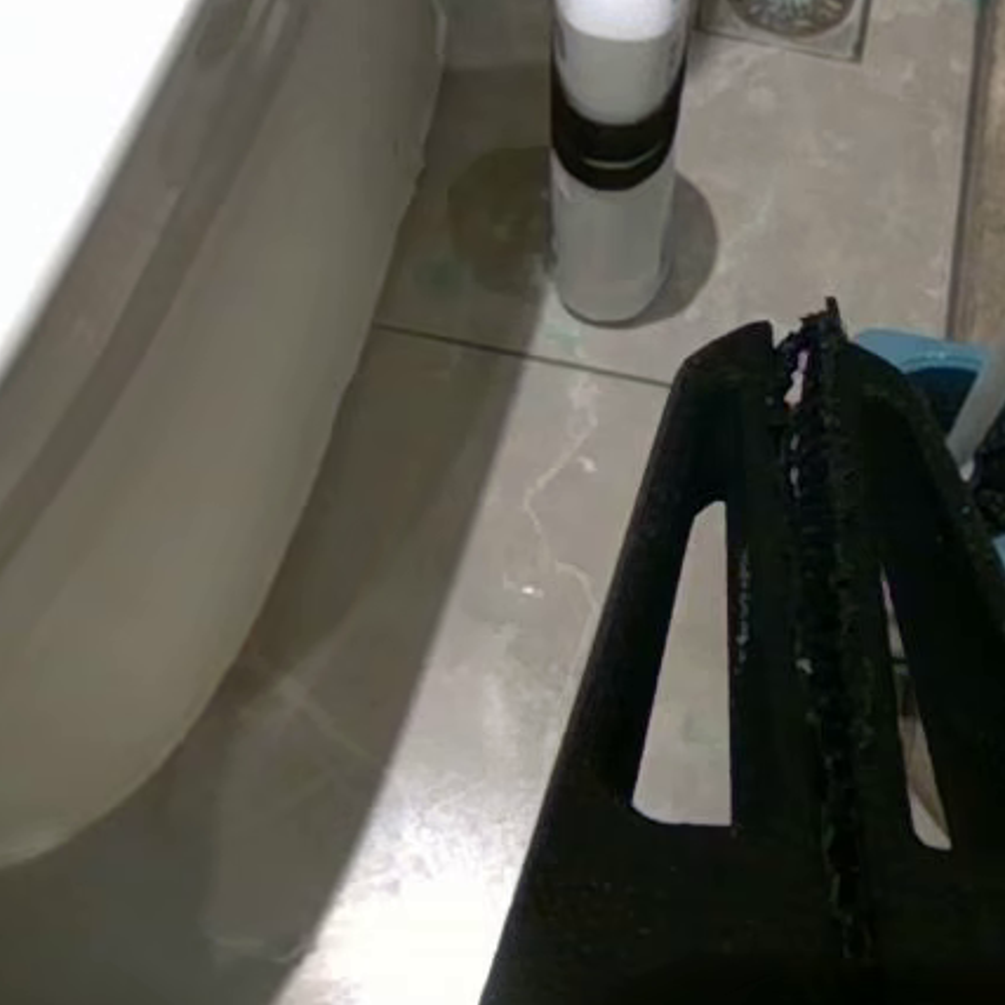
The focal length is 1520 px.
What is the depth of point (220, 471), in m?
0.64
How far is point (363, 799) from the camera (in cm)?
70.8
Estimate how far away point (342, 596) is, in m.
0.75
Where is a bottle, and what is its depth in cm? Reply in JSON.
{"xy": [617, 88], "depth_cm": 63.9}
